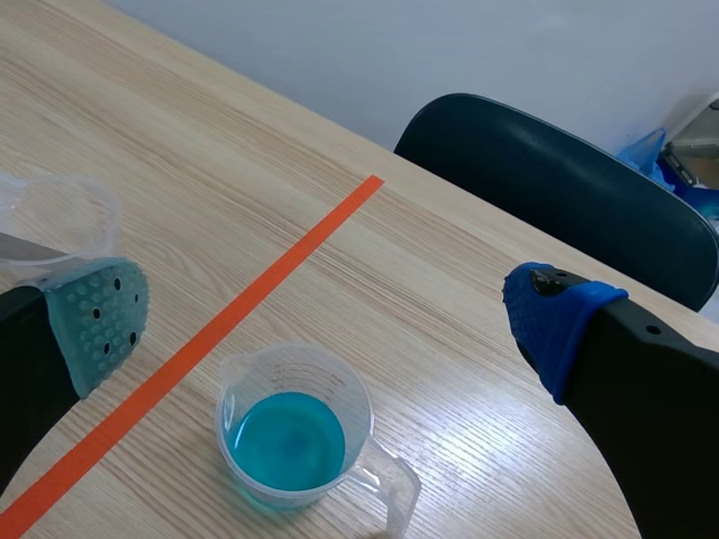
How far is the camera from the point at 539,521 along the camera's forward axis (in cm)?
32.7

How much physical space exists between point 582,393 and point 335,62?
1.047 m

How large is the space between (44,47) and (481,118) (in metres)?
0.599

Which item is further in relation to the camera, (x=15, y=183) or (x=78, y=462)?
(x=15, y=183)

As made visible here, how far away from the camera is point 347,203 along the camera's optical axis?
0.511m

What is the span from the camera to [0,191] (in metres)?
0.322

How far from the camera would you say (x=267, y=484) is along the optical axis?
0.287m

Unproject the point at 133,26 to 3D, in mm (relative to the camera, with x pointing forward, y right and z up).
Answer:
(674, -362, 375)

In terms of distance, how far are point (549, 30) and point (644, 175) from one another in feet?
2.717

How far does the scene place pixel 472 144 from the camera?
23.10 inches

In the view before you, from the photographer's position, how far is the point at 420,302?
1.440 ft

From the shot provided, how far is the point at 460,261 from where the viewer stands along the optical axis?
1.599ft

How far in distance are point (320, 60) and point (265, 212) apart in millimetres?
650

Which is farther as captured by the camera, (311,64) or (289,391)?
(311,64)

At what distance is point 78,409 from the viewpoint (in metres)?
0.314

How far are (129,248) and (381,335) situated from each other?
0.251m

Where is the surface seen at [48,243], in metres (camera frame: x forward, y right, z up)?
(0.374, -0.273, 0.021)

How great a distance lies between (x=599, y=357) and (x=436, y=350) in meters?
0.332

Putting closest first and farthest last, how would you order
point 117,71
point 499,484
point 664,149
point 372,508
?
1. point 372,508
2. point 499,484
3. point 117,71
4. point 664,149

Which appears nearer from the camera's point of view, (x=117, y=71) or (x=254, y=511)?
(x=254, y=511)

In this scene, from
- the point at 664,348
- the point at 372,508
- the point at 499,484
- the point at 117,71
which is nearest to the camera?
the point at 664,348

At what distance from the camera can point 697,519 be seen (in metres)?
0.063

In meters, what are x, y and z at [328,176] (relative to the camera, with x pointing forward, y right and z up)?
(0.537, -0.046, 0.110)
